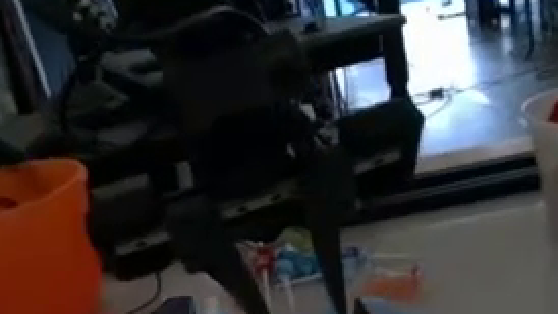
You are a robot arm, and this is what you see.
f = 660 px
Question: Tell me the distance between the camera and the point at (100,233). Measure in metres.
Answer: 0.344 metres

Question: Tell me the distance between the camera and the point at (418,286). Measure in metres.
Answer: 0.564 metres

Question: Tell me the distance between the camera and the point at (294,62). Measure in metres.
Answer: 0.339 metres

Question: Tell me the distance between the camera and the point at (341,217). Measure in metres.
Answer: 0.358 metres

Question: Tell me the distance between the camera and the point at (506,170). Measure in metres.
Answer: 0.757 metres

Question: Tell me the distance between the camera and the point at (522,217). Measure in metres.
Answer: 0.663 metres

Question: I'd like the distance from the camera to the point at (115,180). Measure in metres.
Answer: 1.022 metres

